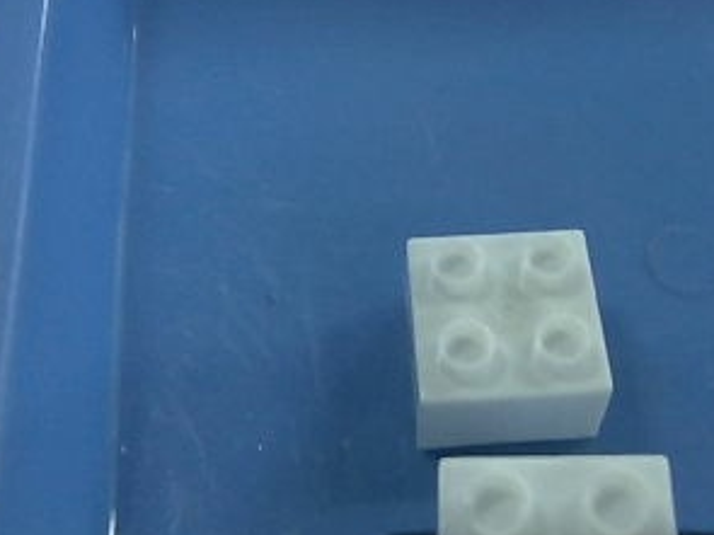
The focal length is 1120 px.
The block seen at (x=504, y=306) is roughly 31 millimetres across.
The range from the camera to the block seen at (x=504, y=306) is 191 millimetres.
